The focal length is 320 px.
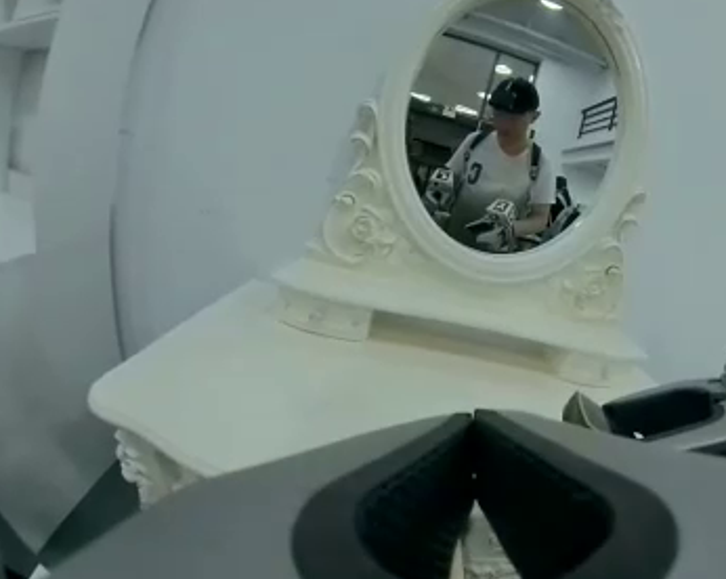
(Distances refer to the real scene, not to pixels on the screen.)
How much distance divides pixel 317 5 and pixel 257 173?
38.3cm

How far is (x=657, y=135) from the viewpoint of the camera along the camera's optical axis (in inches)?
16.80

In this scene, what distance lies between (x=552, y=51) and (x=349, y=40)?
16.71 inches

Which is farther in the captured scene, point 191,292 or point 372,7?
point 191,292

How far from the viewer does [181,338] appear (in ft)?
1.695

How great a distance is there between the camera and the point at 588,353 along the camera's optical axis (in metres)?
0.492

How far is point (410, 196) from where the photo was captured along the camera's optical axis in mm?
589

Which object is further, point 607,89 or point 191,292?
point 191,292

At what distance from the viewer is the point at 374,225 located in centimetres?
61.7

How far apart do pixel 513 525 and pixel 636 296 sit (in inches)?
29.20

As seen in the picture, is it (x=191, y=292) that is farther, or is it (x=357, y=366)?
(x=191, y=292)

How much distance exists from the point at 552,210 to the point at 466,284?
0.247 metres

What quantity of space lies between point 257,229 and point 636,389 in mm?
913

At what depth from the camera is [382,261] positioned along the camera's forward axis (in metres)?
0.648

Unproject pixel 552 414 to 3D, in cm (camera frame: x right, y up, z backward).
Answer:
(29.3, -21.5, -44.0)

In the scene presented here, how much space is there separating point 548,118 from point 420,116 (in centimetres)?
27.2

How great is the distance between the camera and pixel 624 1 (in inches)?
13.58

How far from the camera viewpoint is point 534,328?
533 mm

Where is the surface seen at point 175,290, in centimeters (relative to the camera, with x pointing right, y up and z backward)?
(-50.4, -1.0, -85.4)

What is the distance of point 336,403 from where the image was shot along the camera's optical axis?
0.441 meters

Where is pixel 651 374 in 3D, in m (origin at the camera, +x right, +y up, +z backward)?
(0.729, -0.254, -0.599)
